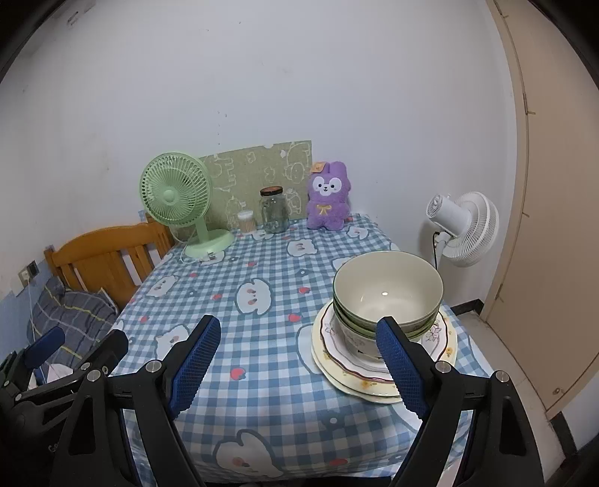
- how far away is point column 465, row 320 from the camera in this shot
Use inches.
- Maybe 44.7in.
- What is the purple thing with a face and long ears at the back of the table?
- It looks like a purple bunny toy.
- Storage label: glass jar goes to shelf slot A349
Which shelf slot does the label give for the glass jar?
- The label gives shelf slot A349 for the glass jar.
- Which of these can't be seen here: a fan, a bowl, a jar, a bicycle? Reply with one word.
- Bicycle
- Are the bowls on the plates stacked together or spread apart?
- Stacked together
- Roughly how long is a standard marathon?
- About 42 kilometres
